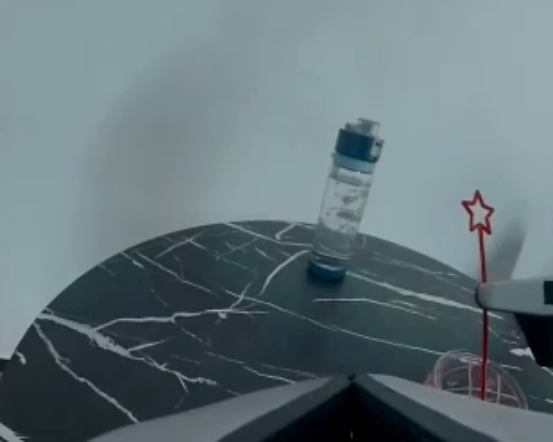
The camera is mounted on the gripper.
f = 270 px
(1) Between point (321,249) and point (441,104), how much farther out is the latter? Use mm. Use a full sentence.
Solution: Point (441,104) sits deeper in the scene than point (321,249), by 257 mm.
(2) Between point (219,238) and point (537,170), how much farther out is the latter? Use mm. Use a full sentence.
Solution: Point (537,170) sits deeper in the scene than point (219,238), by 312 mm.
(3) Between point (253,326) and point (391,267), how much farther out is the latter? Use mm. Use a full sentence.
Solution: Point (391,267) sits deeper in the scene than point (253,326), by 183 mm.
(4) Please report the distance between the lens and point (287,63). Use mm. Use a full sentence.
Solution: The range from the camera to point (287,63) is 606 mm.
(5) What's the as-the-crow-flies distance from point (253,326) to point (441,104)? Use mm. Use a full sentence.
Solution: The direct distance between point (253,326) and point (441,104) works out to 805 mm.
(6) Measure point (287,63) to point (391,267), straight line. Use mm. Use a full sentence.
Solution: In the real scene, point (287,63) and point (391,267) are separated by 526 mm, point to point.
